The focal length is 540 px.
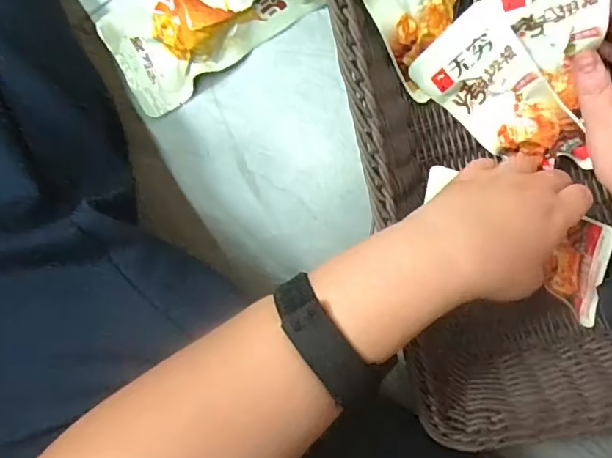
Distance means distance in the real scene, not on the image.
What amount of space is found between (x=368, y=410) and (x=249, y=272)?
0.149 metres

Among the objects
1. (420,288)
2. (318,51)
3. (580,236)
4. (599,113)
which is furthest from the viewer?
(318,51)

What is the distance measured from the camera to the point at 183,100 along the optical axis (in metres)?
0.441

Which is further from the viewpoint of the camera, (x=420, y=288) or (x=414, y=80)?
(x=414, y=80)

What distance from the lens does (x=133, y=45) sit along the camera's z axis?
43.8cm

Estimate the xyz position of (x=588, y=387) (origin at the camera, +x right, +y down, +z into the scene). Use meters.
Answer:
(0.200, 0.112, 0.365)

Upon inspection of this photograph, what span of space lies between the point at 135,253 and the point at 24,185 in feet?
0.247

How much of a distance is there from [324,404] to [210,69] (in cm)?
27.9

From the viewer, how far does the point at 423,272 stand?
26.8cm

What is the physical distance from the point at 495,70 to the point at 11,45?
0.327 m

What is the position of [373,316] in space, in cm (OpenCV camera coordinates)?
(3.4, 4.3, 26.6)

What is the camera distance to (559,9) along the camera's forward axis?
329 millimetres

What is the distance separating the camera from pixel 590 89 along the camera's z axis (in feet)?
1.029

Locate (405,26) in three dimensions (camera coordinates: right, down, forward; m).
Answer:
(0.070, -0.142, 0.365)

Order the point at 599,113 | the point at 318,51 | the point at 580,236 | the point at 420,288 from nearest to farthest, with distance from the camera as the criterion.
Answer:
the point at 420,288 → the point at 599,113 → the point at 580,236 → the point at 318,51

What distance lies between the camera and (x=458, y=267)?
0.896 ft

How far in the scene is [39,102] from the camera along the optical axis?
36.9cm

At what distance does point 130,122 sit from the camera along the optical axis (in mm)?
446

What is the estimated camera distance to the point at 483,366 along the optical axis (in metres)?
0.406

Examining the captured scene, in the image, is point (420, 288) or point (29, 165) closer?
point (420, 288)

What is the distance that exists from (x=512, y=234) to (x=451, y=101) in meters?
0.144

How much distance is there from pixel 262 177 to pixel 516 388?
0.255 metres

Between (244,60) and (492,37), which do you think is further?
(244,60)
